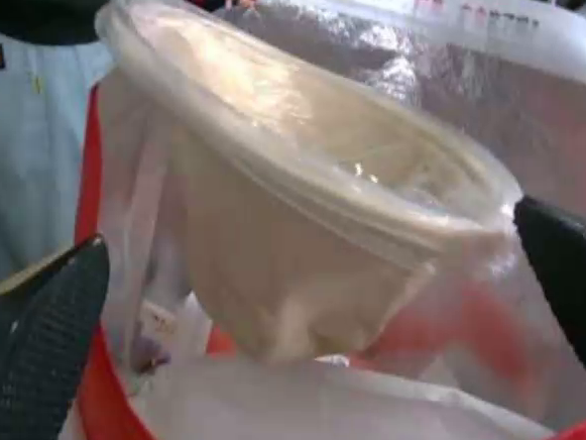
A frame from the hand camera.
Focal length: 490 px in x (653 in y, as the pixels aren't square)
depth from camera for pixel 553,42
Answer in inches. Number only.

12

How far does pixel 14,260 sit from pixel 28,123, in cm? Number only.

20

